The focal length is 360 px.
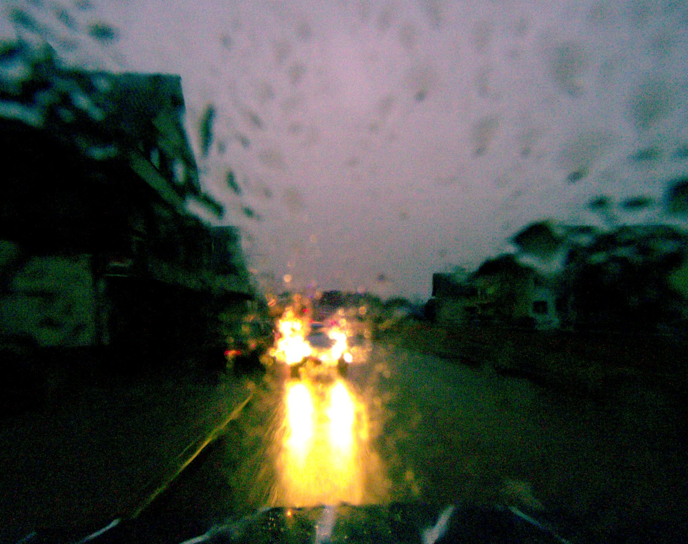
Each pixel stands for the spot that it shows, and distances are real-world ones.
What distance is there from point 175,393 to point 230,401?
164 cm

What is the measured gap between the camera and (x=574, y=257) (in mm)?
34574

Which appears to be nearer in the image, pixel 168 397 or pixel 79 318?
pixel 168 397

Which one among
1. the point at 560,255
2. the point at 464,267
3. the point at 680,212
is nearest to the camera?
the point at 680,212

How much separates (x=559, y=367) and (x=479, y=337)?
4.84 m

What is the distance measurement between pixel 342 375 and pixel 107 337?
677cm

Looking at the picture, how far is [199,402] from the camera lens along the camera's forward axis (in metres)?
7.16

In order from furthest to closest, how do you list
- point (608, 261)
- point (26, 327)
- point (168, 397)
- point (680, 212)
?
point (608, 261) > point (680, 212) > point (26, 327) > point (168, 397)

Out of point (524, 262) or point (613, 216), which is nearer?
point (613, 216)

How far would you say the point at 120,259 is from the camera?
32.6ft

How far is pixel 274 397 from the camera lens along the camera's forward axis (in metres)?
7.80

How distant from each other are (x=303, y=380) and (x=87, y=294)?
21.5 ft

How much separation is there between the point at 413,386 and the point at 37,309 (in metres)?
10.4

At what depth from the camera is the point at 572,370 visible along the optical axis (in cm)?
818

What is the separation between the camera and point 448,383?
8.68m

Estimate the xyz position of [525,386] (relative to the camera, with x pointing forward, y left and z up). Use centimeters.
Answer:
(830, -430, -272)

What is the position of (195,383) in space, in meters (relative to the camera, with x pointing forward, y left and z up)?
(9.36, 4.07, -3.07)

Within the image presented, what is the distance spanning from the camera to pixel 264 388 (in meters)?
9.02

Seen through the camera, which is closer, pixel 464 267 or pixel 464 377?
pixel 464 377

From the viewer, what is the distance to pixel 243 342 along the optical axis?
10593 mm

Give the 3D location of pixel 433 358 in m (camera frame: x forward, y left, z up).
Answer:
(14.02, -3.59, -3.48)

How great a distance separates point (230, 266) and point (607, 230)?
3537 centimetres

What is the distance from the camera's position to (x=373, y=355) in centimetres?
1571
